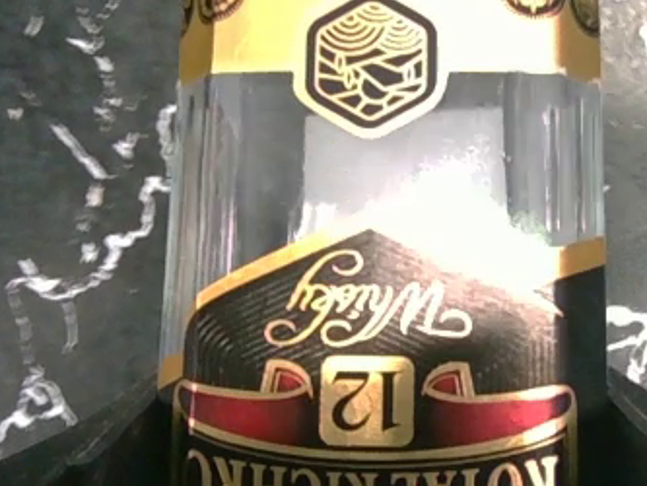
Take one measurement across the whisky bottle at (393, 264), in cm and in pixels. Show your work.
Physical size ≈ 5.9 cm
Opposite edges: (168, 264), (601, 264)
Size in pixels = 601 − 168 = 433 px
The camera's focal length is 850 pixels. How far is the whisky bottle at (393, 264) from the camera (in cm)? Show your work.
Distance from the camera = focal length × physical size / size in pixels = 850 × 5.9 / 433 = 11.6 cm
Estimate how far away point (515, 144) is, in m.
0.112
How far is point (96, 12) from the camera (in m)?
0.201
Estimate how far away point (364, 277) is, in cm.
10.9
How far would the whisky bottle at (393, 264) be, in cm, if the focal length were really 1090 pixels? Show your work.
Distance from the camera = focal length × physical size / size in pixels = 1090 × 5.9 / 433 = 14.9 cm
